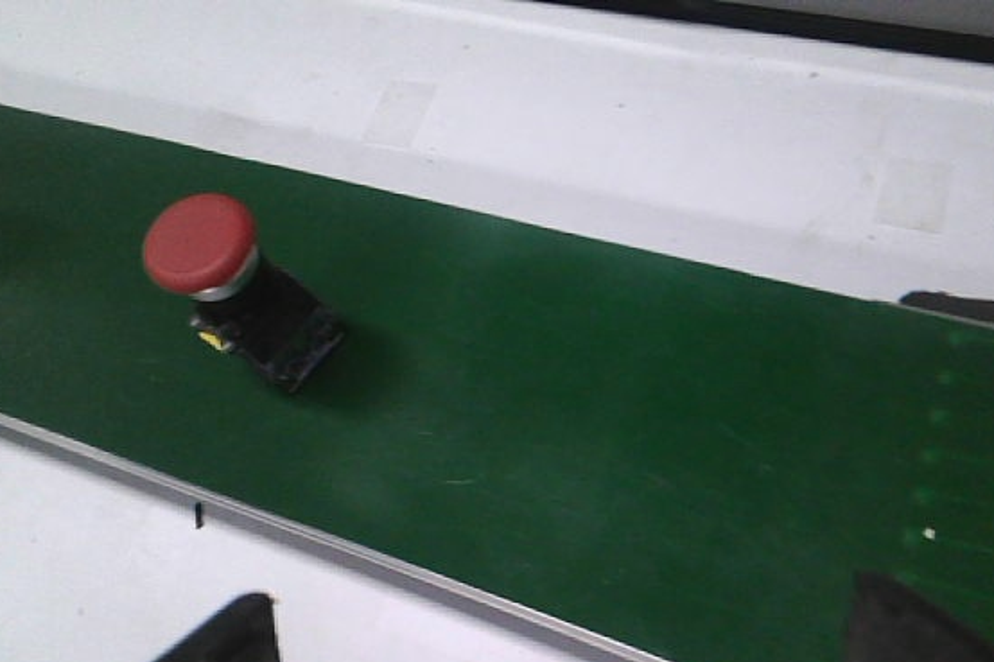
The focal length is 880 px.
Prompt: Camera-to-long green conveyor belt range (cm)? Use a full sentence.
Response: Along the camera's viewing axis, the long green conveyor belt is 30.9 cm out.

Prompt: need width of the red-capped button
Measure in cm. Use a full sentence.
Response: The breadth of the red-capped button is about 3.6 cm.

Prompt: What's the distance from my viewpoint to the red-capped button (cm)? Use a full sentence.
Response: From the viewpoint of this photo, the red-capped button is 29.0 cm away.

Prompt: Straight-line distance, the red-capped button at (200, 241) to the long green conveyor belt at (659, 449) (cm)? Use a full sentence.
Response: The actual distance between the red-capped button at (200, 241) and the long green conveyor belt at (659, 449) is close to 16.9 cm.

